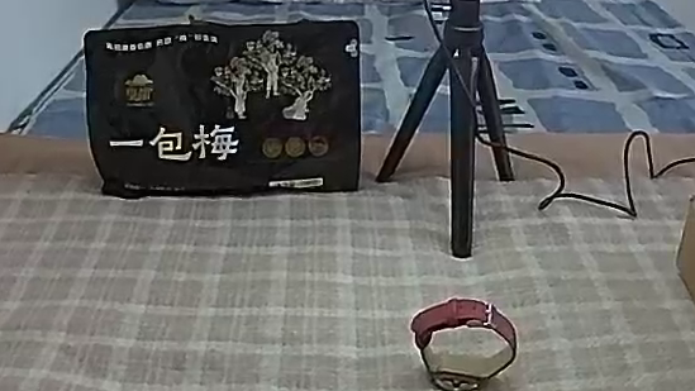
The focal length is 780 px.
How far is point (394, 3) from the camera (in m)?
1.290
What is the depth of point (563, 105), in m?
0.904
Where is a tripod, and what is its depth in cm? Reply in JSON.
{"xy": [466, 162], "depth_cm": 59.8}
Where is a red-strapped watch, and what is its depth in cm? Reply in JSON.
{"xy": [466, 341], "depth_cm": 47.2}
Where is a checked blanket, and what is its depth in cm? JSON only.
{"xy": [137, 378], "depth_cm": 44.7}
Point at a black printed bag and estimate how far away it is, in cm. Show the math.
Location: (225, 128)
Endpoints: (85, 112), (361, 104)
Span in the image = sqrt((361 - 85)^2 + (112 - 104)^2) = 276 px
Real span: about 23.2 cm
Distance = focal length * real span / span in the image = 780 * 23.2 / 276 = 65.6 cm
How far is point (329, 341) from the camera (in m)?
0.490
